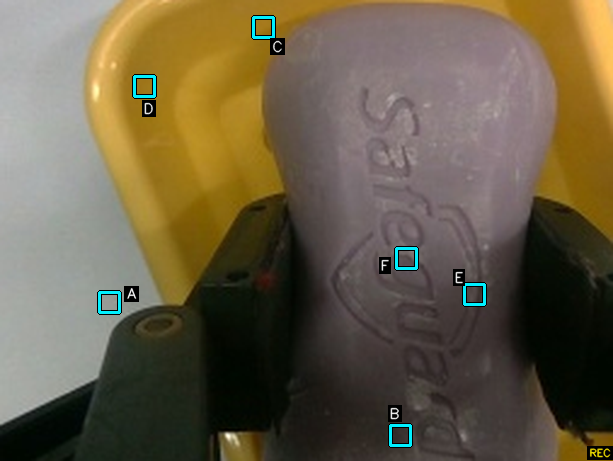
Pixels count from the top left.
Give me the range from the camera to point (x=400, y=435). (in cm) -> 7.7 cm
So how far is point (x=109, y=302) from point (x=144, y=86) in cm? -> 5.9 cm
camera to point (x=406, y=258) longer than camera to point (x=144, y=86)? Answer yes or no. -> no
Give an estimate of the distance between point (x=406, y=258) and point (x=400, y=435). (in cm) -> 2.6 cm
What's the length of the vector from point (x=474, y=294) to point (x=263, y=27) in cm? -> 6.8 cm
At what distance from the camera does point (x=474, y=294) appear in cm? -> 7.8 cm
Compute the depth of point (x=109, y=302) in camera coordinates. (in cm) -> 13.6 cm
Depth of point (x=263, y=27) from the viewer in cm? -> 10.7 cm
